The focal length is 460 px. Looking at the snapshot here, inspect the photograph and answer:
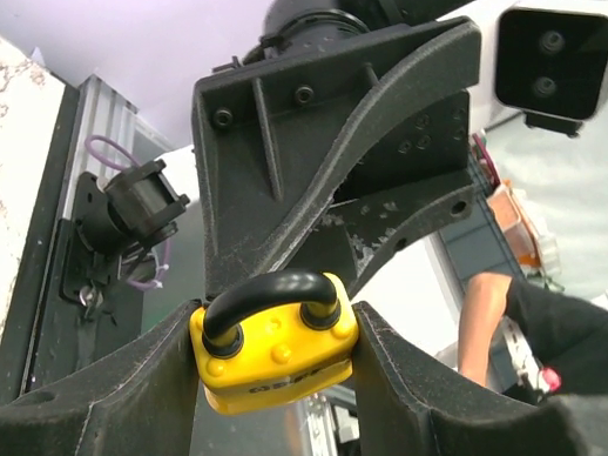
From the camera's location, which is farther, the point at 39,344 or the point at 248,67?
the point at 39,344

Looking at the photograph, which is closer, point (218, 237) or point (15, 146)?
point (218, 237)

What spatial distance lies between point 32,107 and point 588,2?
0.637 m

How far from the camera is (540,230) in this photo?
228.7 centimetres

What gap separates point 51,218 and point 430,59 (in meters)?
0.525

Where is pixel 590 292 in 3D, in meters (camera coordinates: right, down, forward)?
(1.372, 0.306, 2.185)

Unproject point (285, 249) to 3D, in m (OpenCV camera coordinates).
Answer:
(-0.005, 0.006, 0.134)

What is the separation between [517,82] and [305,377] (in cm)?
16.5

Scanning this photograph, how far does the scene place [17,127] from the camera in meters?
0.566

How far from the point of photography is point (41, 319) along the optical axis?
0.475 metres

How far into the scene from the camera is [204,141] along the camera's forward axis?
0.520 ft

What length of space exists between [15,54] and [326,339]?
699mm

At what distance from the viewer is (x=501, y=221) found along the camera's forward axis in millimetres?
2401

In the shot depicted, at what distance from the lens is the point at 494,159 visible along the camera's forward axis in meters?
2.738

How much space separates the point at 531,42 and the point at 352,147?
3.63 inches

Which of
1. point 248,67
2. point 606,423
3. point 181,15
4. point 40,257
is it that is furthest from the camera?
point 181,15

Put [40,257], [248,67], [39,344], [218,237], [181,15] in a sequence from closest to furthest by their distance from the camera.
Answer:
[218,237] → [248,67] → [39,344] → [40,257] → [181,15]

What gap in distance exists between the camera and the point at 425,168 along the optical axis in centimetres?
20.4

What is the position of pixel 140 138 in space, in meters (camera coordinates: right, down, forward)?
(-0.277, -0.151, 0.780)

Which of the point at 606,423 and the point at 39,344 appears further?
the point at 39,344

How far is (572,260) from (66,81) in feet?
7.691

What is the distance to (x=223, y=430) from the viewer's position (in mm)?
60

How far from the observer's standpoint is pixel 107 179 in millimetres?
649
